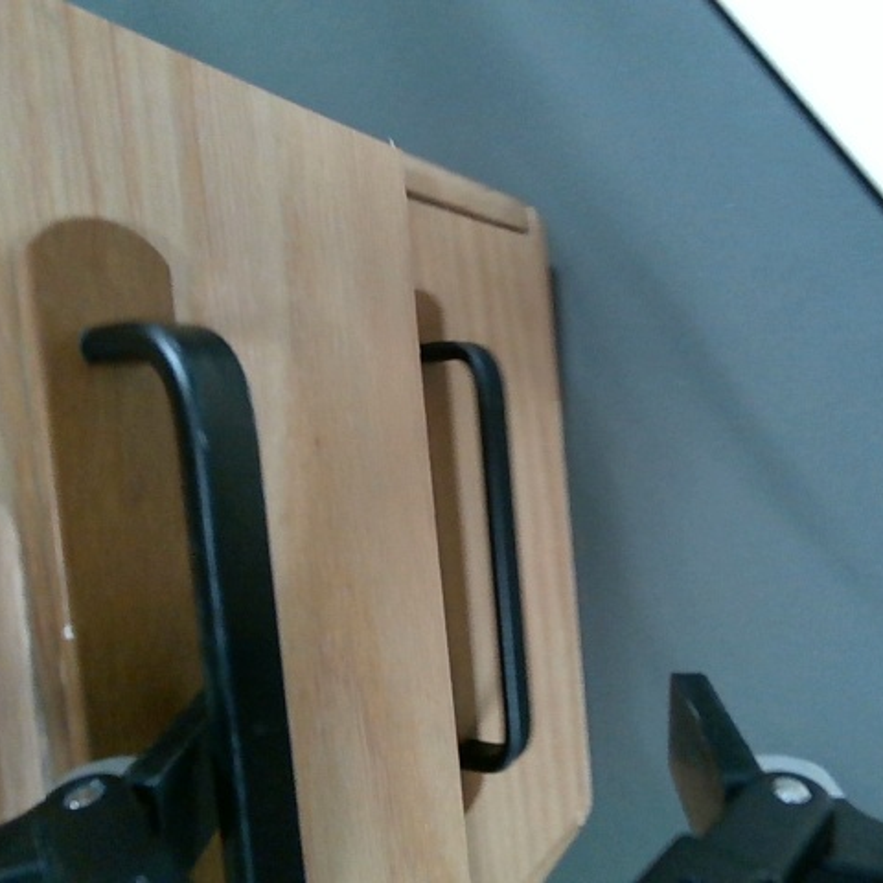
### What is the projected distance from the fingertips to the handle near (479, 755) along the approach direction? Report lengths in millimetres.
117mm

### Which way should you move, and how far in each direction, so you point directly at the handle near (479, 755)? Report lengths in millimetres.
2mm right and 87mm down

